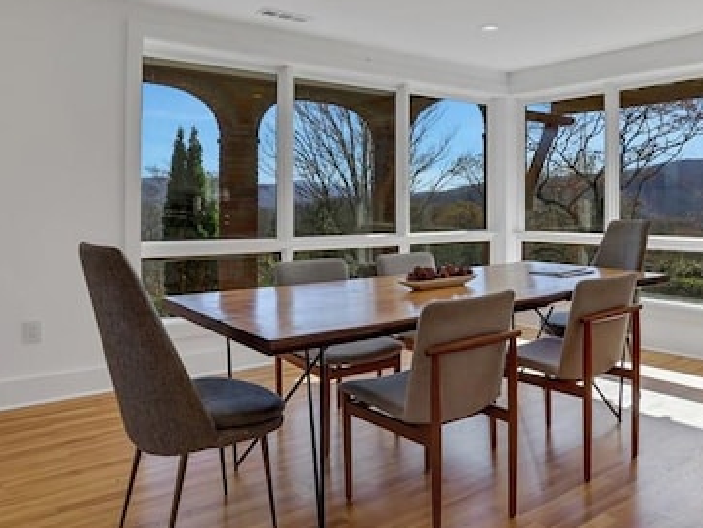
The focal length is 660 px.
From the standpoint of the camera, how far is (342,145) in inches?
204

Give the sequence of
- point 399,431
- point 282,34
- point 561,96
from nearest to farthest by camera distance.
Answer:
point 399,431 < point 282,34 < point 561,96

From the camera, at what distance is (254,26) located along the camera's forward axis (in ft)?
14.4

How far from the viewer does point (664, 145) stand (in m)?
4.81

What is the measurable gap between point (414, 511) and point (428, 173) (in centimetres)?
367

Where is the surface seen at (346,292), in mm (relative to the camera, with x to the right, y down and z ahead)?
(-13, 120, 2975)

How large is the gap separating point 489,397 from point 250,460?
1207mm

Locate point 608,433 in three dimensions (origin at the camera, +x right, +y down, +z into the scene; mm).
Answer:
(1259, 821, 3172)

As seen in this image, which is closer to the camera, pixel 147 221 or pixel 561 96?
pixel 147 221

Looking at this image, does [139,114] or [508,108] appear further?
[508,108]

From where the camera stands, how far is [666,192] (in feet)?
15.7

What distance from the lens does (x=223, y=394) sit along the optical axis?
2430mm

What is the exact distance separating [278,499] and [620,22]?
3503 millimetres

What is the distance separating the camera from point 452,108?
229 inches

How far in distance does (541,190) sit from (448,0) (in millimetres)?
2639

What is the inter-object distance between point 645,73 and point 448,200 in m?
1.99

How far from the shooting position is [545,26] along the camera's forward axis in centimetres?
421

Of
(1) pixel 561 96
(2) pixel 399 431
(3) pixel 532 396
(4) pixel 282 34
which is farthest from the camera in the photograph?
(1) pixel 561 96

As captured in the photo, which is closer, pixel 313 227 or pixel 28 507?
pixel 28 507

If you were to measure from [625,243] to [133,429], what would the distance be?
2.89 metres

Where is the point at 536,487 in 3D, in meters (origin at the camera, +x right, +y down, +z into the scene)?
(0.74, 0.89, 2.64)

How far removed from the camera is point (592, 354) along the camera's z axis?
264 centimetres

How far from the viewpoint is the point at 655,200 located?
4.88 metres
